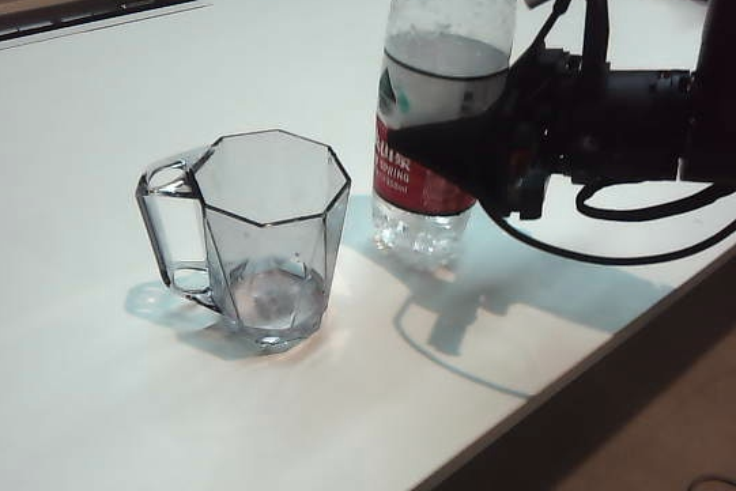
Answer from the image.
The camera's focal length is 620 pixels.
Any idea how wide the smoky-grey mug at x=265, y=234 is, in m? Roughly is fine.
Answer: 0.11 m
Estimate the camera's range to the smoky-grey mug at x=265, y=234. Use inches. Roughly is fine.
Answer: 12 in
